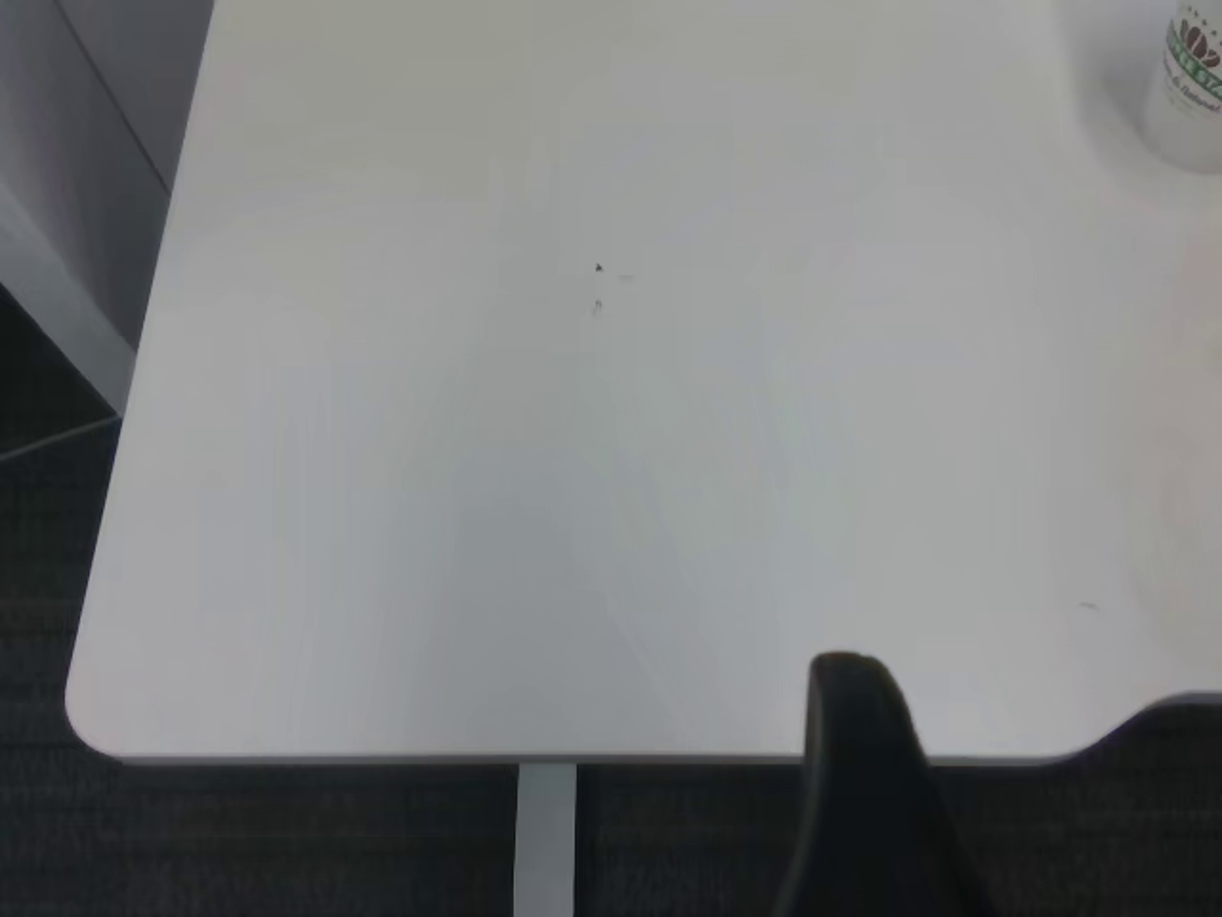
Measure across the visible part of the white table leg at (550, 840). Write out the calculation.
Physical size ≈ 6.2 cm
Edges: (517, 839), (574, 841)
Size in pixels = sqrt((574 - 517)^2 + (841 - 839)^2) = 57 px
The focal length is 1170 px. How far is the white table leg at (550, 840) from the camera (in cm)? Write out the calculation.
Depth = focal length * physical size / size in pixels = 1170 * 6.2 / 57 = 127.3 cm
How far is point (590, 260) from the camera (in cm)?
58.5
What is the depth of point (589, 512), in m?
0.527
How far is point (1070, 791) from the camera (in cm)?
129.6
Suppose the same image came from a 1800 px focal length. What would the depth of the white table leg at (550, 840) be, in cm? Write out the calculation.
Depth = focal length * physical size / size in pixels = 1800 * 6.2 / 57 = 195.8 cm
